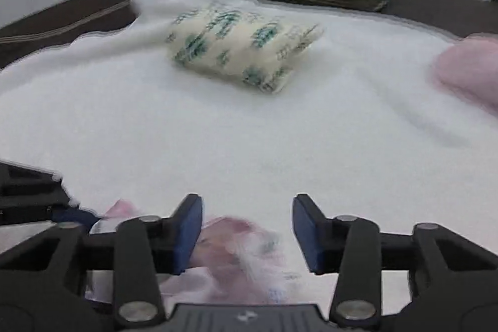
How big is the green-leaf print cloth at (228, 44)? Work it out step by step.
Physical span ≈ 15.6 cm
Opposite edges: (169, 32), (295, 59)
Span in the image = sqrt((295 - 169)^2 + (59 - 32)^2) = 129 px
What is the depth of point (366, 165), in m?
0.313
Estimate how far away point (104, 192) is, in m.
0.289
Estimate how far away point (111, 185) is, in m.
0.296
